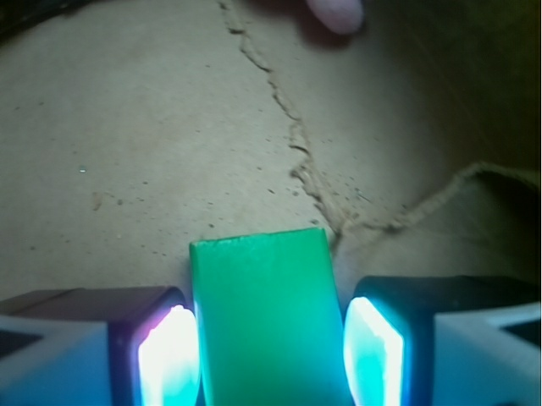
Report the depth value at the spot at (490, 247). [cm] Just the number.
8.3
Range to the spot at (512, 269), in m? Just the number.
0.082
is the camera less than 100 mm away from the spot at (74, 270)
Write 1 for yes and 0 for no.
1
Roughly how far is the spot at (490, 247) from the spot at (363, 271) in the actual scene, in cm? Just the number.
4.5
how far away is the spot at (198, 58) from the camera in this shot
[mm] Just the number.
88
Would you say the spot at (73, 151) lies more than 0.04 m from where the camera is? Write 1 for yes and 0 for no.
1
